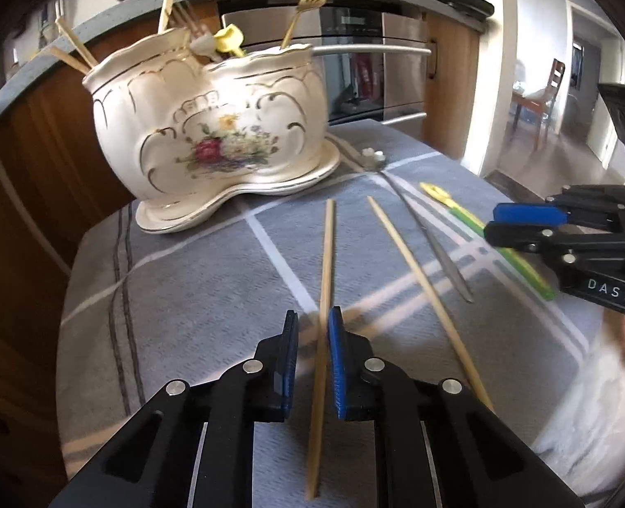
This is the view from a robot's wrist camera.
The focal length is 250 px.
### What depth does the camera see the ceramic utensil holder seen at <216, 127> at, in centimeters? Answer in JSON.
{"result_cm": 13.9}

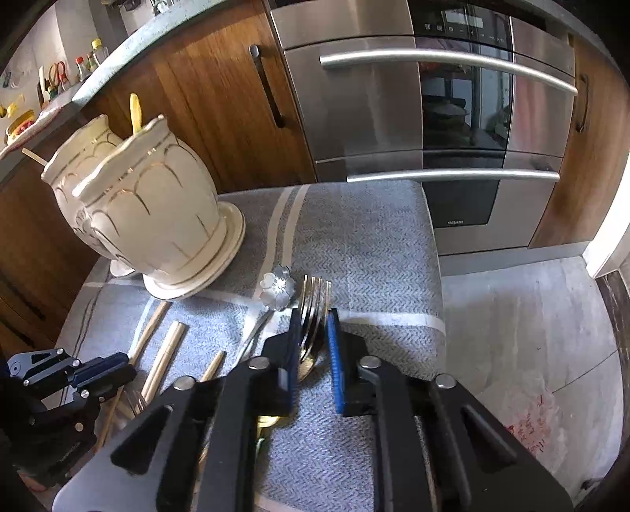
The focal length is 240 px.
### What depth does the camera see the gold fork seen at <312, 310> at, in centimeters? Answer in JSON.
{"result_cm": 12.6}

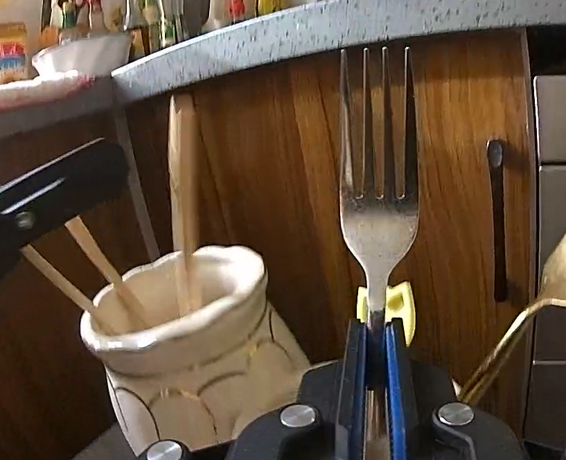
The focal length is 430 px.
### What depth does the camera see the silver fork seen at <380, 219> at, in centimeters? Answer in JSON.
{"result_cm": 12.6}

